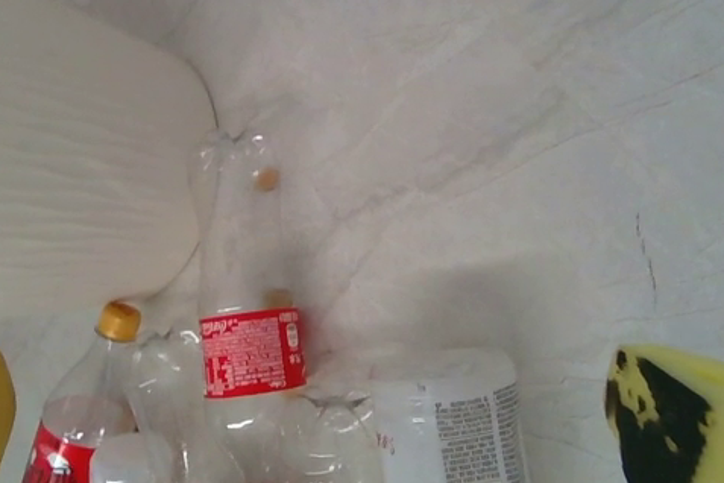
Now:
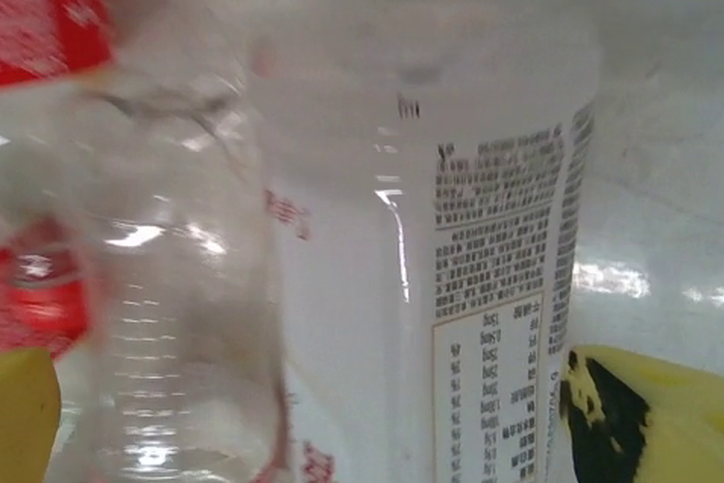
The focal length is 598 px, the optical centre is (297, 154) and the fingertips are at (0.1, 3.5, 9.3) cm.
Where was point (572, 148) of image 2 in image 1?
[495, 406]
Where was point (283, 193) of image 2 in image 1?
[383, 432]
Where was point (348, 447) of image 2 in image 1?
out of view
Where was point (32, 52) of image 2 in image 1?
[274, 377]
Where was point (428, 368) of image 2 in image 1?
out of view
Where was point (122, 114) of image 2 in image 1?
[313, 405]
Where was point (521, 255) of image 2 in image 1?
[484, 457]
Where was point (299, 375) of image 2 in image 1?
out of view
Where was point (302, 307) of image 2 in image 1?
out of view
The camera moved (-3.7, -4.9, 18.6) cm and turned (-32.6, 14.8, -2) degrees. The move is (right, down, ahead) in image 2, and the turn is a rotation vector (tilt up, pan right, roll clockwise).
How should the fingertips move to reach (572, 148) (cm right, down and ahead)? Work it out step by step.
Match in image 1: (495, 406)
Lens distortion: small
Corrected for the turn = (495, 406) rotated by (32.6, -14.8, 2) degrees = (321, 50)
Disparity in x = 321 − 572 = -251 px
Pixels from centre = 321 − 297 = 24 px
Depth = (focal length × move right − pixels from centre × move ahead) ÷ disparity = (598 × (-3.7) − 24 × 18.6) ÷ (-251) = (-2212.6 − 446.4) ÷ (-251) = -2659 ÷ (-251) = 10.6 cm
Right of the camera = (x − centre x) × depth ÷ focal length = (572 − 297) × 10.6 ÷ 598 = 4.9 cm
Down from the camera = (y − centre y) × depth ÷ focal length = (148 − 154) × 10.6 ÷ 598 = -0.1 cm
From the fingertips = (right, down, depth) − fingertips = (4.9, -0.1, 10.6) − (0.1, 3.5, 9.3) = (4.8, -3.6, 1.3) cm
Is that point where the fingertips would close? no
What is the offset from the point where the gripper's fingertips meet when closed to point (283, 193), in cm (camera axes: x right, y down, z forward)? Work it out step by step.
Match in image 1: (383, 432)
Lens distortion: small
Corrected for the turn = (383, 432) rotated by (32.6, -14.8, 2) degrees = (220, 72)
Disparity in y = 72 − 193 = -121 px
Pixels from centre = 72 − 154 = -82 px
Depth = (focal length × move down − pixels from centre × move ahead) ÷ disparity = (598 × (-4.9) − (-82) × 18.6) ÷ (-121) = (-2930.2 − (-1525.2)) ÷ (-121) = -1405 ÷ (-121) = 11.6 cm
Right of the camera = (x − centre x) × depth ÷ focal length = (283 − 297) × 11.6 ÷ 598 = -0.3 cm
Down from the camera = (y − centre y) × depth ÷ focal length = (193 − 154) × 11.6 ÷ 598 = 0.8 cm
From the fingertips = (right, down, depth) − fingertips = (-0.3, 0.8, 11.6) − (0.1, 3.5, 9.3) = (-0.4, -2.7, 2.3) cm
Is that point where the fingertips would close? no
